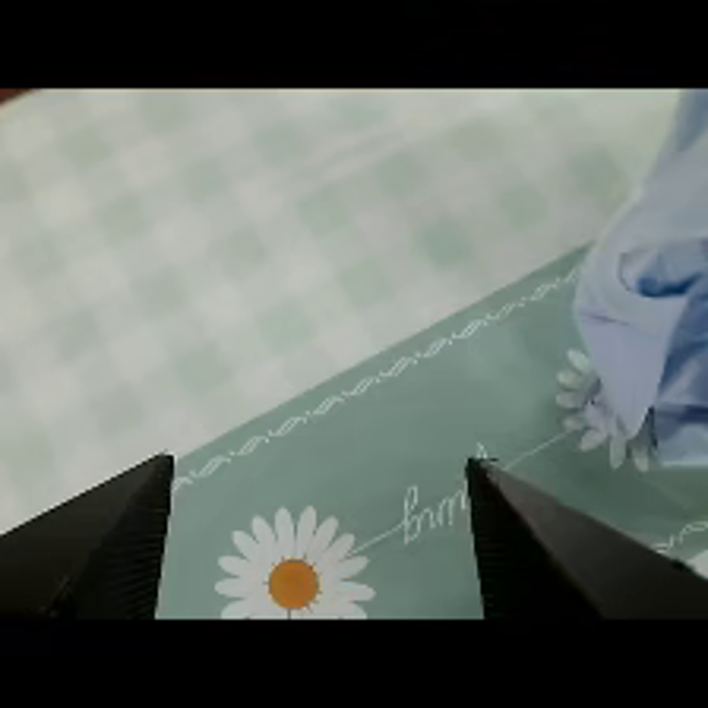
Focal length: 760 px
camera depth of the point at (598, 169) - 67.0 centimetres.
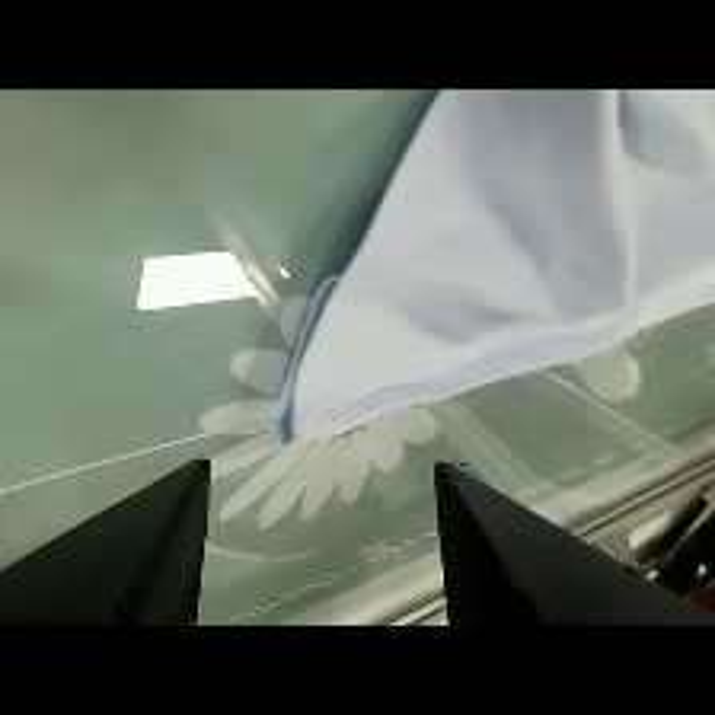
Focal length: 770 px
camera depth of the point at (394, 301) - 23.6 centimetres.
